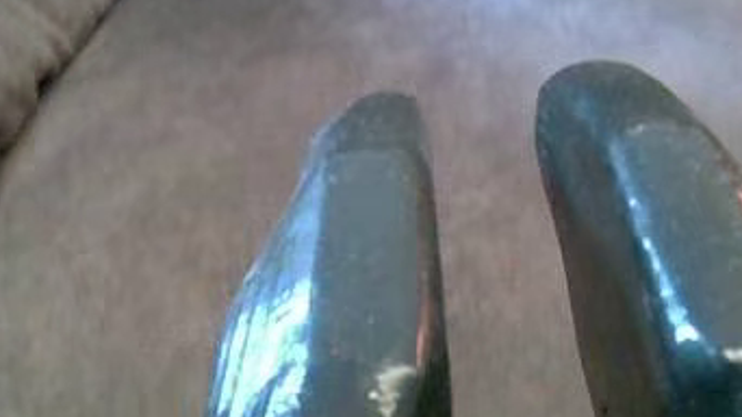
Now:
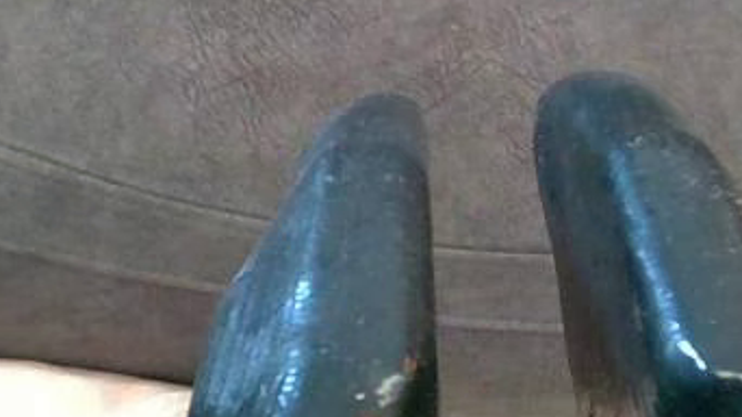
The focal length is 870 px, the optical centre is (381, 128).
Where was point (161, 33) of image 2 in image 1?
[182, 312]
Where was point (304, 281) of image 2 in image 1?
on the gripper
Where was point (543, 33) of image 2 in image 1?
[555, 273]
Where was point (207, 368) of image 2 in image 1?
on the gripper
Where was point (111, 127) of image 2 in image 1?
[136, 414]
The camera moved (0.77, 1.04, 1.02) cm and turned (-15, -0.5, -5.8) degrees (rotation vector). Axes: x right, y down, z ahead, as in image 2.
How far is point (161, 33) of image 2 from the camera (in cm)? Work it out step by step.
Same point in image 1: (182, 312)
Lens distortion: small
Without the rotation = (182, 312) rotated by (15, 0.5, 5.8) degrees = (188, 62)
Disparity in y = 62 - 33 = 29 px
Pixels from centre = 62 - 128 = -66 px
Depth = (focal length · move down - pixels from centre · move ahead) / disparity = (870 · 1.04 - (-66) · 1.02) / 29 = (904.8 - (-67.32)) / 29 = 972.12 / 29 = 33.5 cm
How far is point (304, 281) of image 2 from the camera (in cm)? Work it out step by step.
Same point in image 1: it moves with the camera, so can't triangulate
Depth ≈ 6.1 cm
